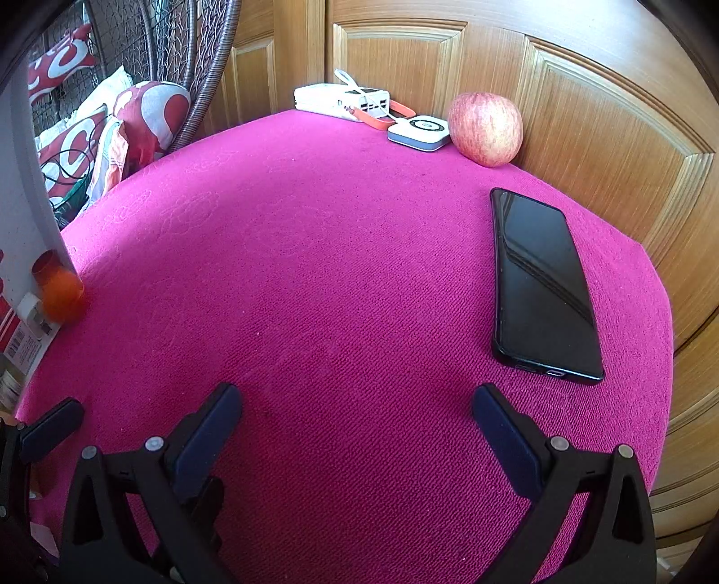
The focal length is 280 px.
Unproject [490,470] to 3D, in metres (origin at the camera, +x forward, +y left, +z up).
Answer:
(0.091, -0.056, -0.070)

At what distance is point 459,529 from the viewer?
3.00 inches

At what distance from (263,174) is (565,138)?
1.059 feet

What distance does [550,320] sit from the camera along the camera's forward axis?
0.123 m

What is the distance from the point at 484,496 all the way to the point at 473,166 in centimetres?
27.9

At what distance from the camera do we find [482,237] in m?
0.176

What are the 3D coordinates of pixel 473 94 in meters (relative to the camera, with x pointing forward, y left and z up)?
(0.198, -0.116, 0.207)

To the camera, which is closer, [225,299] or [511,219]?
[225,299]

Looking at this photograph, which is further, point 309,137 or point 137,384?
point 309,137

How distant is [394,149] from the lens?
0.258m

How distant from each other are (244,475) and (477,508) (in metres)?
0.096

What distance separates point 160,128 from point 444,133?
37.4cm

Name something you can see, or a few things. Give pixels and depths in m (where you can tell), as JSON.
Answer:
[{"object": "round red-streaked apple", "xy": [485, 127], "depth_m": 0.202}, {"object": "white power bank", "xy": [339, 100], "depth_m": 0.307}, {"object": "black phone", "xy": [542, 287], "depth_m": 0.137}, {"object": "wooden panelled doors", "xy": [583, 112]}]

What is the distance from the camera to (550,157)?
8.86 inches

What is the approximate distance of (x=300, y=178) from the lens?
22.1 cm

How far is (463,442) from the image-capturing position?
100mm

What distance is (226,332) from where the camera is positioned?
0.431 feet
